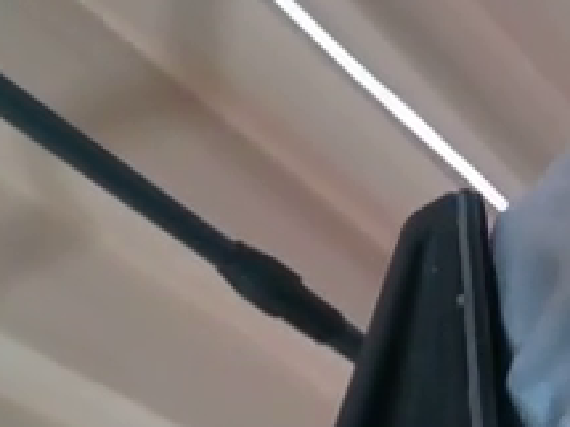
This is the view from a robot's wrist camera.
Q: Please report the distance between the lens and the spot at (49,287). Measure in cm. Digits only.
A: 86.1
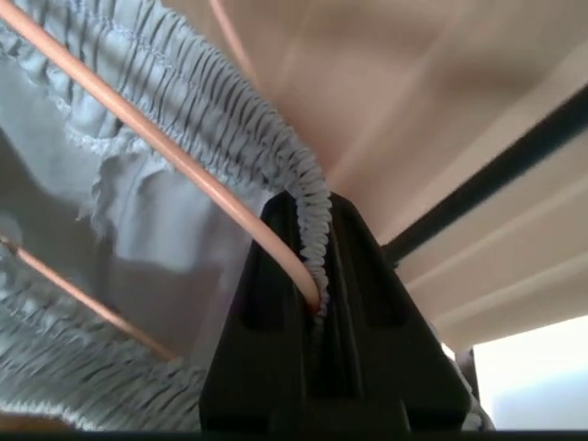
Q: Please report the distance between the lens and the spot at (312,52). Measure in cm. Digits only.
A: 49.7
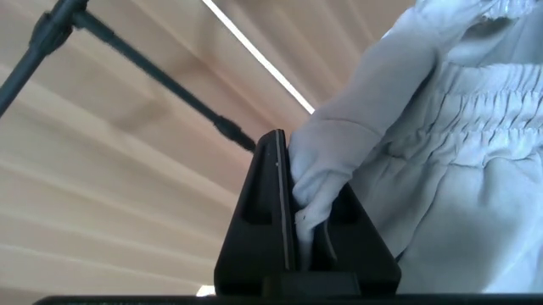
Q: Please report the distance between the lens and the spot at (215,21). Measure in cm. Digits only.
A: 64.2
